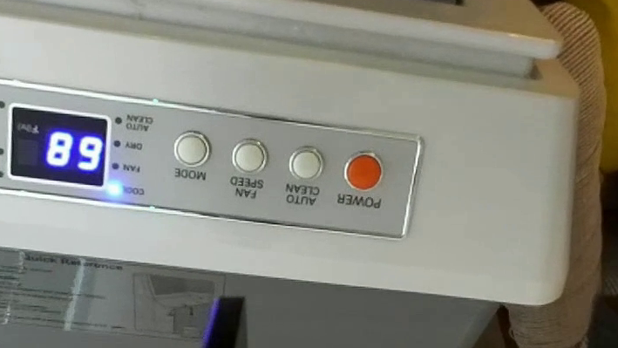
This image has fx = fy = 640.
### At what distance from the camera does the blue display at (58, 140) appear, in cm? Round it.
Its depth is about 28 cm.

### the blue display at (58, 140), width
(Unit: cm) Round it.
4 cm, roughly.

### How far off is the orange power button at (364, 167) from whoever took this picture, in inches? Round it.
Around 11 in.

